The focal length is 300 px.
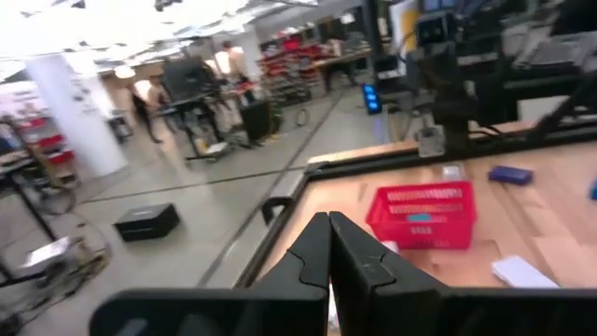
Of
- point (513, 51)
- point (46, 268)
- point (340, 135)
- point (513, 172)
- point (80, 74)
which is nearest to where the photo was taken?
point (513, 172)

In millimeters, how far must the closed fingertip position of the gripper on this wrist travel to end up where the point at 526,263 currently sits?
365

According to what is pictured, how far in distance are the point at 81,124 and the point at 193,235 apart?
11.676ft

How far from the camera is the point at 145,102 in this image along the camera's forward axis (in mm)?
5301

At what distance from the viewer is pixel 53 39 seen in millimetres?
4383

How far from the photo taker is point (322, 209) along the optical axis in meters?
0.643

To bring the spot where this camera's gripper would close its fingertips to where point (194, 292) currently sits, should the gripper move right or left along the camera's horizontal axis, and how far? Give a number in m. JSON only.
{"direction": "left", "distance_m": 0.022}

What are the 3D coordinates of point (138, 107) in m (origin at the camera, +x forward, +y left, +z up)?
(5.368, 2.910, 1.125)

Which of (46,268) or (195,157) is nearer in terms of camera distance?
(46,268)

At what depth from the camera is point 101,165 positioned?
4924 mm

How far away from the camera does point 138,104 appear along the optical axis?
5.336 m

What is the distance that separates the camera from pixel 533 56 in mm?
879

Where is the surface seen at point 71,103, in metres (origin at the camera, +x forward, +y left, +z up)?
(4.542, 3.495, 1.027)

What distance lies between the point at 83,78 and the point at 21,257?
303.4 cm

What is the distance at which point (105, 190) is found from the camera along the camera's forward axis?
14.803 feet

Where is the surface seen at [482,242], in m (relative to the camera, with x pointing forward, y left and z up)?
(0.426, -0.258, -0.102)

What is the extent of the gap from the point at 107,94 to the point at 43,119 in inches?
39.42

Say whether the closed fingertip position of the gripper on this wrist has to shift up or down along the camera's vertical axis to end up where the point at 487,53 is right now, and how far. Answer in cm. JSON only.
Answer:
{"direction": "up", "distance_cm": 18.7}

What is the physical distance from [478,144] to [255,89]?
177.05 inches

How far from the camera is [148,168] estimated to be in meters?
5.006

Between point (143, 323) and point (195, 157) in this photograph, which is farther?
point (195, 157)

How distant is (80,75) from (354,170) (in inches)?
221.24

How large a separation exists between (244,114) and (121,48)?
102.80 inches

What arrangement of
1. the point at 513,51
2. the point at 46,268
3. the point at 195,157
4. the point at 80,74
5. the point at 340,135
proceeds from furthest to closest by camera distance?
the point at 80,74, the point at 195,157, the point at 340,135, the point at 46,268, the point at 513,51

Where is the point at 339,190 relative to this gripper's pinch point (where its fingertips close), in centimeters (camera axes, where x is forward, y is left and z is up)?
(58.7, -7.7, -2.7)

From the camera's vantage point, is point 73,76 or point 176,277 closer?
point 176,277

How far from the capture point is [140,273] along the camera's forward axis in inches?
87.48
